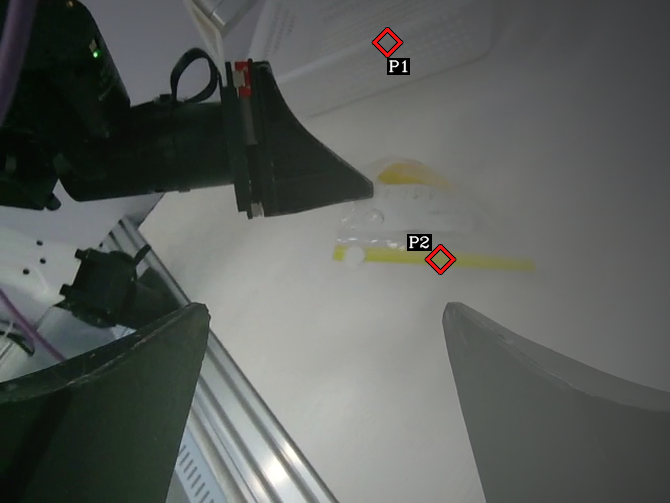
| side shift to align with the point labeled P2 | 8.6 cm right |
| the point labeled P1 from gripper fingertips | 40.2 cm |
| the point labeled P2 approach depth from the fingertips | 12.2 cm |
